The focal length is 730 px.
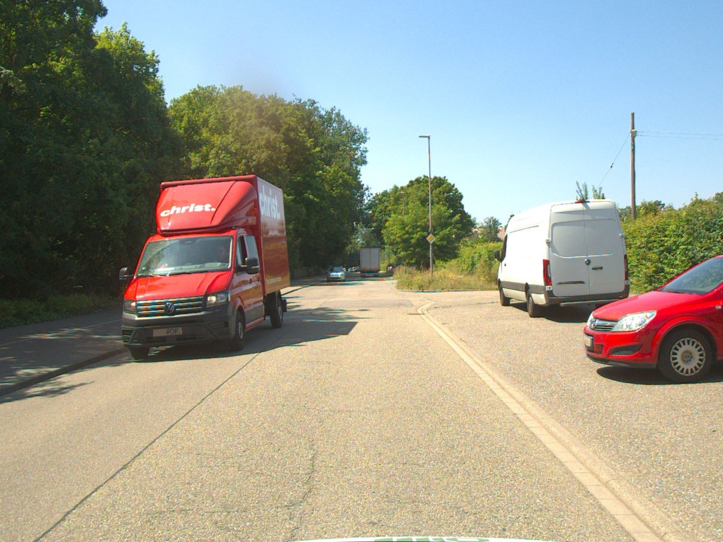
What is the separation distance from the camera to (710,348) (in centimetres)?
841

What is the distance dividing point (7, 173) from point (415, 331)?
47.9 ft

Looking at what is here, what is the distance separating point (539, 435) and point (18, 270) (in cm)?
2164

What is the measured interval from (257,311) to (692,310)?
29.3 ft

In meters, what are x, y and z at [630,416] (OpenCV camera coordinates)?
(2.56, 1.32, 6.84)

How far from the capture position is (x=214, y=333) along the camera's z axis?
510 inches

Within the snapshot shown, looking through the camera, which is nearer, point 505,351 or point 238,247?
point 505,351

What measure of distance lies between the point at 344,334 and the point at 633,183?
25414 millimetres

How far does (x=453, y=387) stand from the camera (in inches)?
354

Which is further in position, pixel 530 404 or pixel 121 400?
pixel 121 400

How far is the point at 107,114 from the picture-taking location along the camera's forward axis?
86.4 ft

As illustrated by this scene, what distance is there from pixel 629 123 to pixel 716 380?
30.3 meters

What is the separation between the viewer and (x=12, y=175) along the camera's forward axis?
22.3m

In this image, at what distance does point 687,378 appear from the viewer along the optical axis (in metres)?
8.37

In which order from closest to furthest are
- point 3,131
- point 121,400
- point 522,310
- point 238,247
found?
point 121,400 < point 238,247 < point 522,310 < point 3,131

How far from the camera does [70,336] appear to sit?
55.5 feet

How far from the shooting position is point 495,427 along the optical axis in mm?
6737

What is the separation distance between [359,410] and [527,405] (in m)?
1.83

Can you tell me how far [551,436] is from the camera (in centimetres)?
646

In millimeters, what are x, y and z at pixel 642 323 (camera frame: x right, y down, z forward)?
(3311, 593, 8470)

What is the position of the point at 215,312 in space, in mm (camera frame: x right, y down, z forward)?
(-2574, 690, 12981)

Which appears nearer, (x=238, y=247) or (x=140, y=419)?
(x=140, y=419)

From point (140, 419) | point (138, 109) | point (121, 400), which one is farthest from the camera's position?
point (138, 109)
